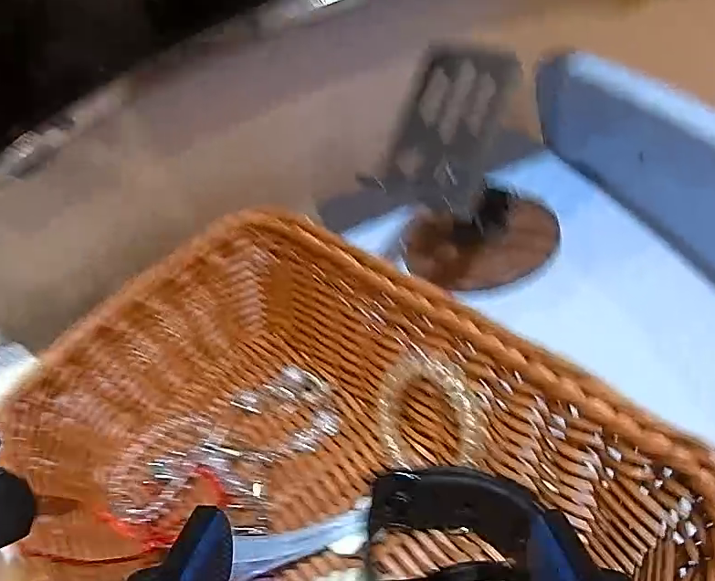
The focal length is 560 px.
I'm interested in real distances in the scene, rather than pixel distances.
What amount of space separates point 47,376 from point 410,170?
21.9cm

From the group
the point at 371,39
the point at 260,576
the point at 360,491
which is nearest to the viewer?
the point at 260,576

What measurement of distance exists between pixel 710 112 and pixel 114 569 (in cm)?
33.6

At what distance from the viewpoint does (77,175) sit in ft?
1.18

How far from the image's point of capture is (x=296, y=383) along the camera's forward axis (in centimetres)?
25.5

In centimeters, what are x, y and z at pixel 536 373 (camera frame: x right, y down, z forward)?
(5.6, 2.5, 16.7)

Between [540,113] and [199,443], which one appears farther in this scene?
[540,113]

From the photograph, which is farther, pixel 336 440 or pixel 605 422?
pixel 336 440

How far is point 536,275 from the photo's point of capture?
294 millimetres

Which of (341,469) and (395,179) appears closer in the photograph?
(341,469)

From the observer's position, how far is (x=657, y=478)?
0.13 meters

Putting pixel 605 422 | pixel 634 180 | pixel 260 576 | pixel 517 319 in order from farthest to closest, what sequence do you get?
pixel 634 180
pixel 517 319
pixel 260 576
pixel 605 422

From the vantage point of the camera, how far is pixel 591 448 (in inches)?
6.01

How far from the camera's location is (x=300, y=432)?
23.4 centimetres

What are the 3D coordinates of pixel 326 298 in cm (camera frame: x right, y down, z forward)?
(-1.4, 0.3, 25.8)

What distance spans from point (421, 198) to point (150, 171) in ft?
0.66

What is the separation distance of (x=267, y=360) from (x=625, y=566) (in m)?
0.20

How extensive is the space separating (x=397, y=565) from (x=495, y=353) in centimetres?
7.9

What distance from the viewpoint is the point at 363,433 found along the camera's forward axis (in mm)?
224

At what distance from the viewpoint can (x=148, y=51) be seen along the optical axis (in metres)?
0.24

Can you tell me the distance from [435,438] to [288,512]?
64mm

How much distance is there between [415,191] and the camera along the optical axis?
290 millimetres

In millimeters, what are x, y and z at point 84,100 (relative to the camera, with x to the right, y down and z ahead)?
(-132, -96, 240)
